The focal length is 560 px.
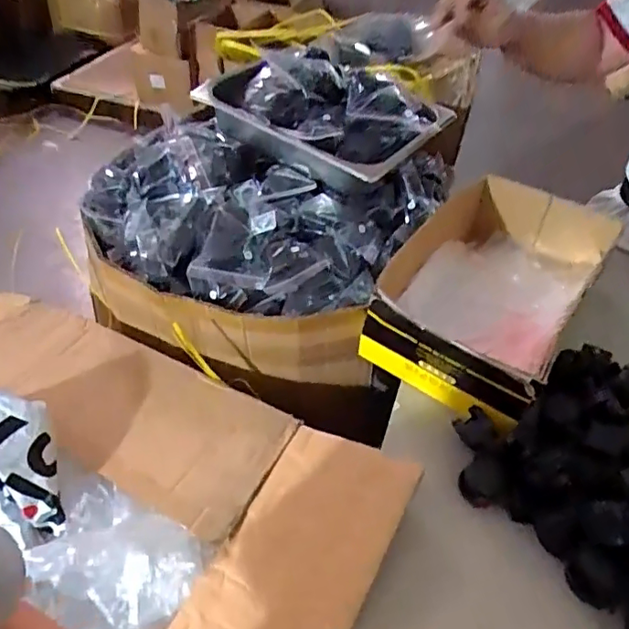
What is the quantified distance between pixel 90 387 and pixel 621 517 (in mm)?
596

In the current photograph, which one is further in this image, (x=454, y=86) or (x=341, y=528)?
(x=454, y=86)

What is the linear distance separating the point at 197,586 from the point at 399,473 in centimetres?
23.1

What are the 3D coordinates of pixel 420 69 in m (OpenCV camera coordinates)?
(0.220, -0.509, 1.175)

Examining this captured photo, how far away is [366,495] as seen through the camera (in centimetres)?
56.0

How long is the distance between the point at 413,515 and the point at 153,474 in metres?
0.292

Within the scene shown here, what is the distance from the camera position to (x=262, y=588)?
0.537m

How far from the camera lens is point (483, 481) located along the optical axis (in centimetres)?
57.5

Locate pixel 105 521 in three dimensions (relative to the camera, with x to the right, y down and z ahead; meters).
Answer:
(-0.227, 0.225, 0.613)

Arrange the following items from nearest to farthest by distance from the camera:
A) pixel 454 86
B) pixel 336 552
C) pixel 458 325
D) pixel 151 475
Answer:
pixel 336 552
pixel 151 475
pixel 458 325
pixel 454 86

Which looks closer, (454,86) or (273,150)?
(273,150)

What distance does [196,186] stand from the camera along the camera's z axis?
79.2cm

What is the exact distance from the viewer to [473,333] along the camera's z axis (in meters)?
0.695

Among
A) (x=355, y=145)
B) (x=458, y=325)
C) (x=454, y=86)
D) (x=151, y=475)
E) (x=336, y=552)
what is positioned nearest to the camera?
(x=336, y=552)

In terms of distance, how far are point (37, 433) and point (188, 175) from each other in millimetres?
424

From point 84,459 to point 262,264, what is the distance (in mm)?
318

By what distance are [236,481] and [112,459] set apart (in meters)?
0.157

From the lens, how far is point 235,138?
0.875 meters

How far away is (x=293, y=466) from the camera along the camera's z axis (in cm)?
62.4

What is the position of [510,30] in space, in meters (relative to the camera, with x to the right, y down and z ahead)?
(0.263, -0.381, 0.757)

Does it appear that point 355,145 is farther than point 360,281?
Yes

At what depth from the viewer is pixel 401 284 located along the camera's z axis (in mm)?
721

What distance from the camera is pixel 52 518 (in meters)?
0.610
